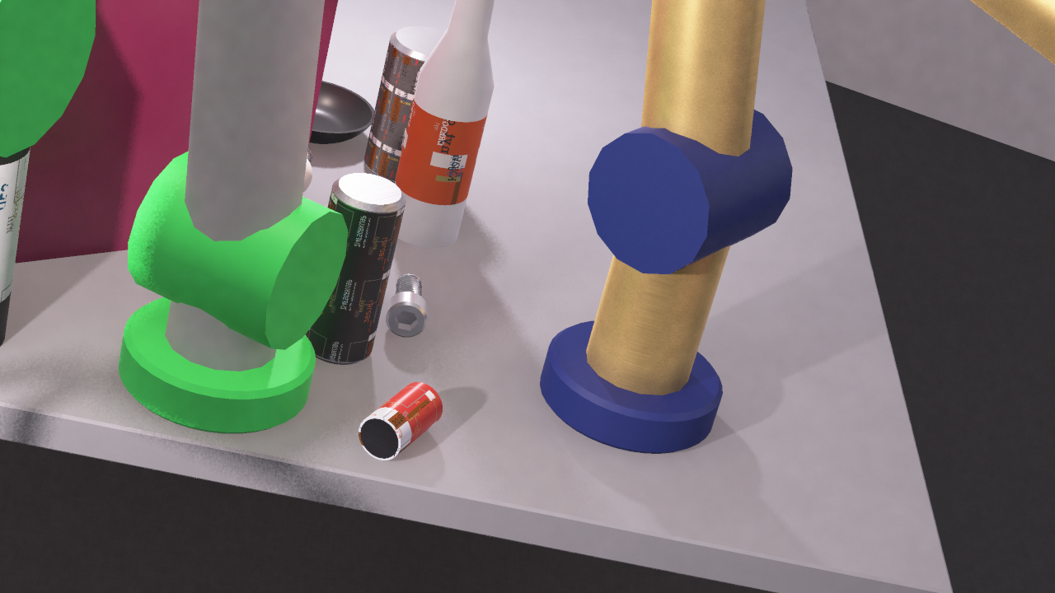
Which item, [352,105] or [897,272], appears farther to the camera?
[897,272]

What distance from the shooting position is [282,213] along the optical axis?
144.7 cm

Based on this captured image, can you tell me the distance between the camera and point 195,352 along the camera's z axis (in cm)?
149.7

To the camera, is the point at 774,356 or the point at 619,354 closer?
the point at 619,354

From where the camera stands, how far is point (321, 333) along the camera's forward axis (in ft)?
5.23

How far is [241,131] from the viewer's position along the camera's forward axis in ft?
4.58

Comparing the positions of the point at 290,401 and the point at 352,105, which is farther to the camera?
the point at 352,105

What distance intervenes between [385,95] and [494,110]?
0.724 ft

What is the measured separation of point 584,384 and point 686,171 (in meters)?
0.19

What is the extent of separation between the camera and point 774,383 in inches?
68.09

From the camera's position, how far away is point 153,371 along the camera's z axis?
148.6cm

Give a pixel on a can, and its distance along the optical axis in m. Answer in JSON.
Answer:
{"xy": [360, 268], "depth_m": 1.564}

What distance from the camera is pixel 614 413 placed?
5.181 ft

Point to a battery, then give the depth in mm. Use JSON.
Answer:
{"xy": [400, 421], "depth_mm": 1506}

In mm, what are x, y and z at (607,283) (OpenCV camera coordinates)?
(57, -9, 1601)

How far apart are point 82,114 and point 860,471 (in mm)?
625

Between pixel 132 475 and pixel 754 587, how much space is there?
158.0 centimetres

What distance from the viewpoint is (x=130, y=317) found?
1538 millimetres

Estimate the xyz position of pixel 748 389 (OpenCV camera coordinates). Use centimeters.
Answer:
(17.1, 7.2, 171.2)
